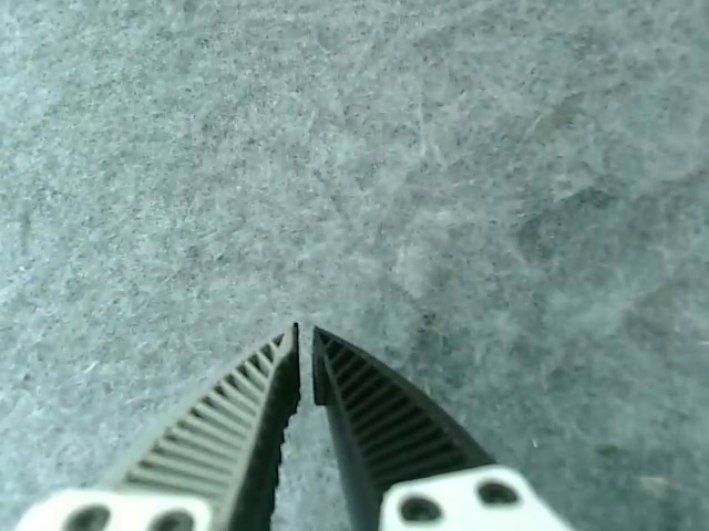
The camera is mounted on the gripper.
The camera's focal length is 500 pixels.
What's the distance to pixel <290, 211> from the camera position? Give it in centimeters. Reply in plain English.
In camera coordinates, pixel <290, 211> has a depth of 17.5 centimeters.
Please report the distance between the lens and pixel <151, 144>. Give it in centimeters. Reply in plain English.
Pixel <151, 144> lies at roughly 19.1 centimeters from the camera.
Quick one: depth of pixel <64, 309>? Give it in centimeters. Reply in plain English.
In camera coordinates, pixel <64, 309> has a depth of 17.4 centimeters.
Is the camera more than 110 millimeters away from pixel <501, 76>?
Yes.
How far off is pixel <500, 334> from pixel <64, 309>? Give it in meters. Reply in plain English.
The estimated distance from pixel <500, 334> to pixel <64, 309> is 0.147 meters.
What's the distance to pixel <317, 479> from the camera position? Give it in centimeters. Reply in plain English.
Pixel <317, 479> has a depth from the camera of 14.7 centimeters.
